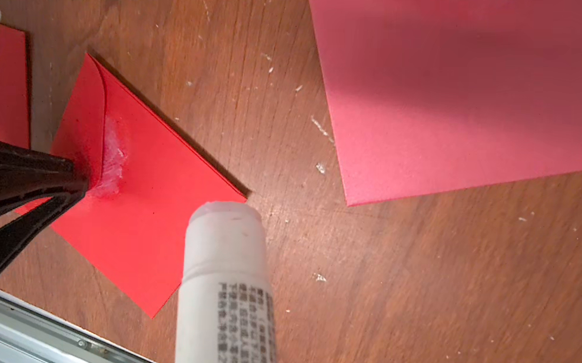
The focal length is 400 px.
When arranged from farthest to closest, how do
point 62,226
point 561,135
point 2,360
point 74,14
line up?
point 2,360, point 62,226, point 74,14, point 561,135

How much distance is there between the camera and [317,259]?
20.3 cm

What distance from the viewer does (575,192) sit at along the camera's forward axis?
6.80 inches

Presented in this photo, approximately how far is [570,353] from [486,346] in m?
0.032

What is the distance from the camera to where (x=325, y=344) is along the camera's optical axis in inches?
8.50

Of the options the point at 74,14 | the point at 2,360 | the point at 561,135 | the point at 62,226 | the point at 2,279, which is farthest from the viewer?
the point at 2,360

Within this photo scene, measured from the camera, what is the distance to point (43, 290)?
0.826 feet

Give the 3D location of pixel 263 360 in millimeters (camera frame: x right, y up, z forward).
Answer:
(-6, -36, 82)

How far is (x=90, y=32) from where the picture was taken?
0.636 ft

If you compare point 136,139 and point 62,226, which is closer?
point 136,139

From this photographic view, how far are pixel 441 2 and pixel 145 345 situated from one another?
23.6 centimetres

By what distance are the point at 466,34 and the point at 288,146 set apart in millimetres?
79

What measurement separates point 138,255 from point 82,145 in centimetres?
6.6

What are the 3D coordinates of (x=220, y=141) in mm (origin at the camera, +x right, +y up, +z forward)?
(-36, 18, 196)

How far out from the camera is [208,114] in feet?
0.634

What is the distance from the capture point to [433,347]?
20.3 cm

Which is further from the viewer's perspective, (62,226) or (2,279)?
(2,279)

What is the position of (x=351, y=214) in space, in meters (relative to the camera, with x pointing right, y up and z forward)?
(0.027, -0.015, 0.193)

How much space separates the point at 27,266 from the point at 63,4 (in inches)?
6.42

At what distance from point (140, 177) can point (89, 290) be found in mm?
93

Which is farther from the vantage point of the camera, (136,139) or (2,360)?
(2,360)

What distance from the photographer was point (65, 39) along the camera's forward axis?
0.197 meters

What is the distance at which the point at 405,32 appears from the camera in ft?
0.555
